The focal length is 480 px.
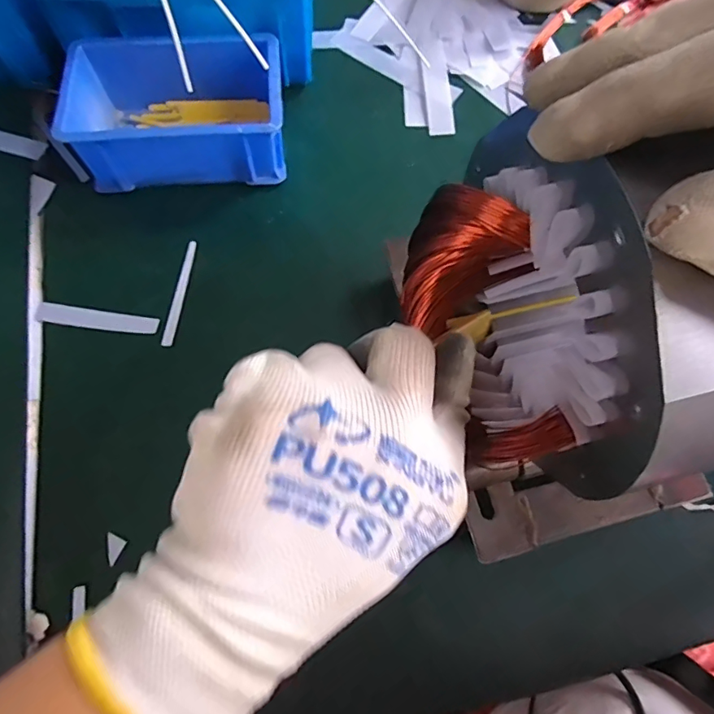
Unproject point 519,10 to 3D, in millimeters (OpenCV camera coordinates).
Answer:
(149, -319, 440)

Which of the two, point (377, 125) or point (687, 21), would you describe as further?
point (377, 125)

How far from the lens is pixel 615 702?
312 mm

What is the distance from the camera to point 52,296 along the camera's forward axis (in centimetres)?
32.4

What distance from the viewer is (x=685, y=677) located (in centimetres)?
32.0

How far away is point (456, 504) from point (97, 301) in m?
0.282

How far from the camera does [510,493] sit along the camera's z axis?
0.257 meters

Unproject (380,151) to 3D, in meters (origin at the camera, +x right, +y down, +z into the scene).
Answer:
(0.019, -0.164, 0.382)

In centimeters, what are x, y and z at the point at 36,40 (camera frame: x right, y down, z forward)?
(-23.6, -23.3, 35.2)

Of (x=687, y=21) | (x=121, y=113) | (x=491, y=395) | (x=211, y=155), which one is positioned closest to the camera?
(x=687, y=21)

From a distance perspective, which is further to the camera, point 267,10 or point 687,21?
point 267,10

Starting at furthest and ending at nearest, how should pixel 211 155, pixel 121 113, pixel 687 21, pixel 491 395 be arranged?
pixel 121 113, pixel 211 155, pixel 491 395, pixel 687 21

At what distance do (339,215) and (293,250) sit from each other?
0.144 feet

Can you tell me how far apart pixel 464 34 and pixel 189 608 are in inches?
18.83

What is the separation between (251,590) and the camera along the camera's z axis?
0.445 feet

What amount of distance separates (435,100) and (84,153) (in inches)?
10.52

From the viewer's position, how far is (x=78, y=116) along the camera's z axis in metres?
0.327

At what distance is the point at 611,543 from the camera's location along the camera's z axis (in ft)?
1.062

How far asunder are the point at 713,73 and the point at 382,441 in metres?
0.117

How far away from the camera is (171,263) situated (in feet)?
1.097

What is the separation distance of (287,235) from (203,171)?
0.076 meters

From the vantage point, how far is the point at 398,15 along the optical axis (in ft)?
1.391

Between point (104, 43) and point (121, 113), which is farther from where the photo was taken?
point (121, 113)
